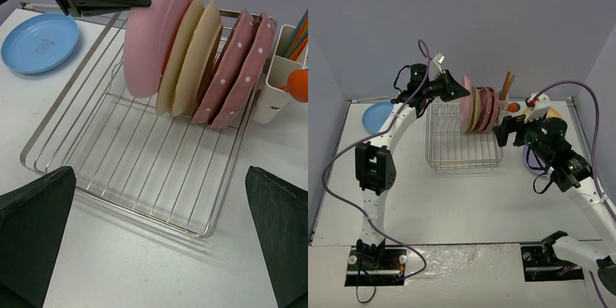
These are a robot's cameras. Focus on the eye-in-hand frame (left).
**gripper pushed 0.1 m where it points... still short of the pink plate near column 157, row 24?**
yes

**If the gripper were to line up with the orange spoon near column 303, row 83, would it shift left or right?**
Confirmed: right.

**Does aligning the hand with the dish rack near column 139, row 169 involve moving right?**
no

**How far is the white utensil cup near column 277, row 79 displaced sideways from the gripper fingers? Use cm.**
For the white utensil cup near column 277, row 79: 17.8 cm right.

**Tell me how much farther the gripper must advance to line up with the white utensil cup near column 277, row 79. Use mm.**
About 262 mm along the axis.

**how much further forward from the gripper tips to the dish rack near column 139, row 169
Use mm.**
Still 201 mm.

